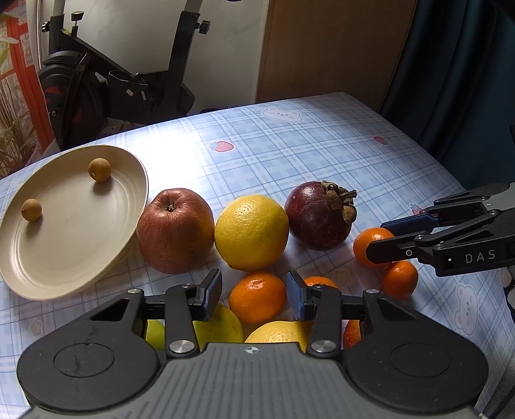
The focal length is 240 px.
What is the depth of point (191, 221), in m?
0.158
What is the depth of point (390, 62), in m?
0.405
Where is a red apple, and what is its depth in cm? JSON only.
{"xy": [176, 226], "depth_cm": 15.2}
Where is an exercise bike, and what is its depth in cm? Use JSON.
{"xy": [79, 98], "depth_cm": 72.1}
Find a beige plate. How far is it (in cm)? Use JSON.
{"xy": [52, 256], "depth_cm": 17.0}
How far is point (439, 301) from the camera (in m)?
0.186
